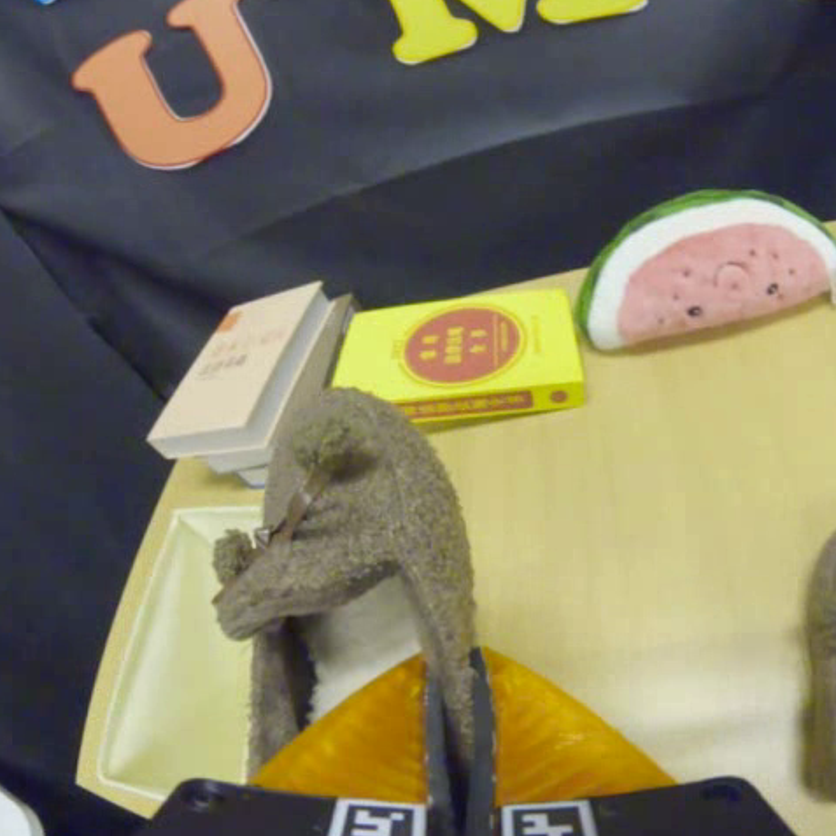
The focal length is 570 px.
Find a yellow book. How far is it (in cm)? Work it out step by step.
Location: (465, 356)
Opposite edges: (334, 373), (578, 345)
Apparent span = √((578 - 334)² + (373 - 345)²) = 246 px
Real span ≈ 26.7 cm
Depth = focal length × real span / apparent span = 570 × 26.7 / 246 = 61.9 cm
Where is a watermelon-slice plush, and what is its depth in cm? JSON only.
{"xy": [729, 256], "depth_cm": 51.9}
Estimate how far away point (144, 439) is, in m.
1.019
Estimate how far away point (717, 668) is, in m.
0.329
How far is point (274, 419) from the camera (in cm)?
58.2
